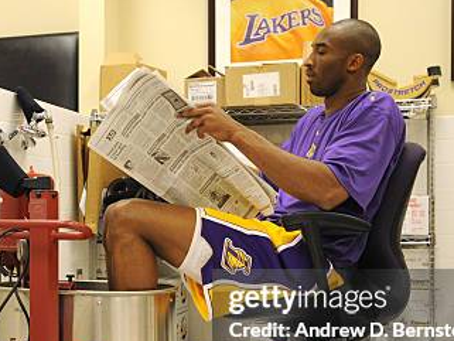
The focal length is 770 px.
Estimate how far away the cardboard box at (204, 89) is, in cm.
342.0
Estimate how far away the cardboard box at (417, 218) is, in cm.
321.7
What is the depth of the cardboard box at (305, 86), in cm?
335.0
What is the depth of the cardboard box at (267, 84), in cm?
331.1
